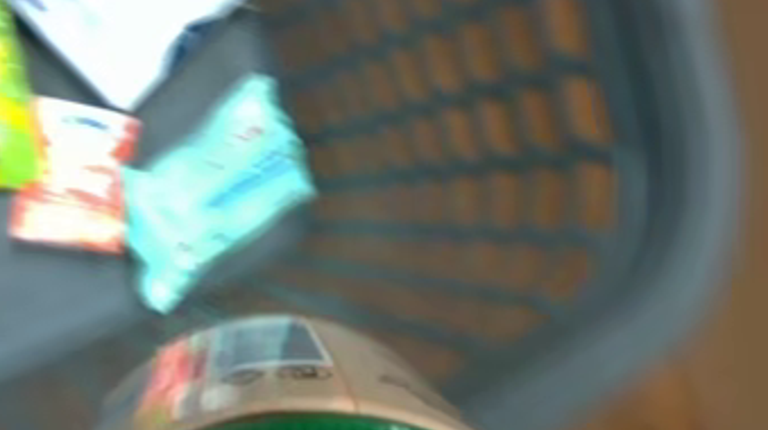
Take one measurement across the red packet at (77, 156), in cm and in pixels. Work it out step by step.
Actual size ~ 7.1 cm
Opposite edges: (65, 245), (85, 106)
Size in the image = sqrt((85 - 65)**2 + (245 - 106)**2) = 140 px
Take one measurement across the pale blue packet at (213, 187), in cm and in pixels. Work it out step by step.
Actual size ~ 11.5 cm
Opposite edges: (132, 252), (291, 126)
Size in the image = sqrt((291 - 132)**2 + (252 - 126)**2) = 203 px
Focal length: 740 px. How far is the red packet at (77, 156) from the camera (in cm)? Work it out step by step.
Depth = focal length * actual size / size in the image = 740 * 7.1 / 140 = 37.5 cm
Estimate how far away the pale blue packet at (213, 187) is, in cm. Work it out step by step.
Depth = focal length * actual size / size in the image = 740 * 11.5 / 203 = 41.9 cm
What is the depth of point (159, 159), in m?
0.401
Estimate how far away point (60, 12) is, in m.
0.371
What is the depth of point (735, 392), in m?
0.656
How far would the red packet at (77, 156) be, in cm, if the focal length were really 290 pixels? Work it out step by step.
Depth = focal length * actual size / size in the image = 290 * 7.1 / 140 = 14.7 cm
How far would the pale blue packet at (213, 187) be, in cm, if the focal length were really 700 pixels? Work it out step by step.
Depth = focal length * actual size / size in the image = 700 * 11.5 / 203 = 39.7 cm
